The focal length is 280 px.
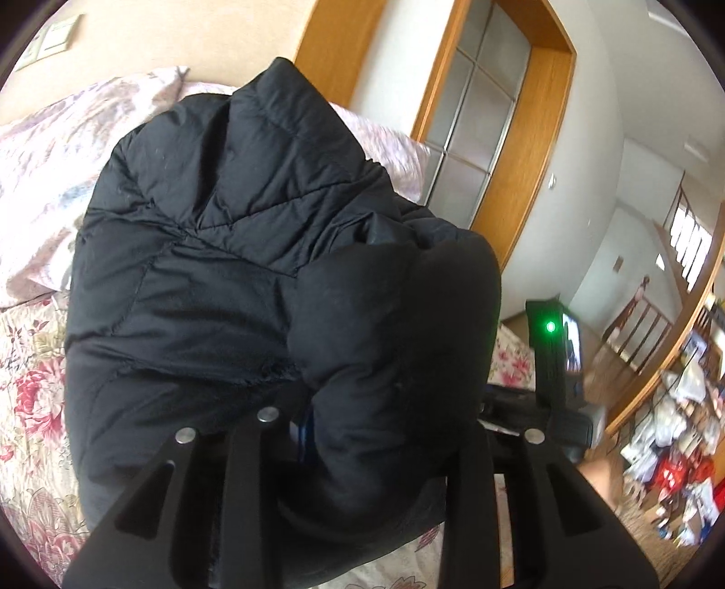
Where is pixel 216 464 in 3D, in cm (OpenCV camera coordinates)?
(-4.5, 5.3, 6.8)

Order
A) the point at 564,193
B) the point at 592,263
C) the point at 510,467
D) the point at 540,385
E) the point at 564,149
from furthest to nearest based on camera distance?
1. the point at 592,263
2. the point at 564,193
3. the point at 564,149
4. the point at 540,385
5. the point at 510,467

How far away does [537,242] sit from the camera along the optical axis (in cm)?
159.1

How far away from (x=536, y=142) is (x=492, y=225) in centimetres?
56.7

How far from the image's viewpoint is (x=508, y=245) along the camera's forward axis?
140.3cm

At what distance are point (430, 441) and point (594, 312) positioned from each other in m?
4.281

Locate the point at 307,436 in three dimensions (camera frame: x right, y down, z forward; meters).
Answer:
(-0.018, 0.046, 0.083)

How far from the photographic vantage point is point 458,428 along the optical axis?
82 millimetres

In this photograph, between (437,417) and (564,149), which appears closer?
(437,417)

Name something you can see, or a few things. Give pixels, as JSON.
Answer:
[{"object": "black puffer jacket", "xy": [217, 253]}]

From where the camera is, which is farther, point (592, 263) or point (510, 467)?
point (592, 263)

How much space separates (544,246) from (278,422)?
7.053ft

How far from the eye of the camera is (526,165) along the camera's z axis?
119.6 centimetres

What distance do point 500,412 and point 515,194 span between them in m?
1.514

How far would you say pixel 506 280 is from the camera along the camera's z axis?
1626 millimetres

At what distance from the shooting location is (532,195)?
4.066 ft

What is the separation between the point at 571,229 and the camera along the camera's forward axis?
1.839m

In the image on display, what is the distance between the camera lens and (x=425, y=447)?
0.079 metres
